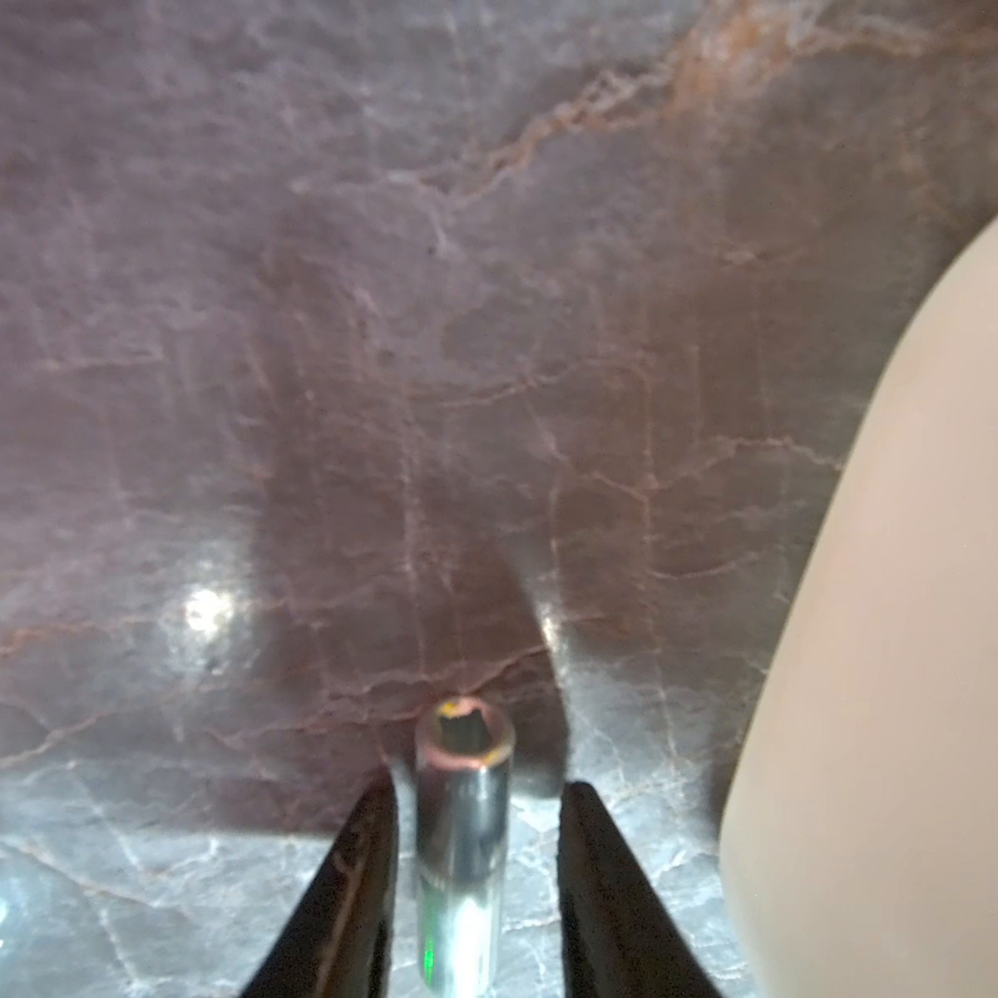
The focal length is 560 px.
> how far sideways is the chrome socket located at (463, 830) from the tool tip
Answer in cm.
left: 0.2
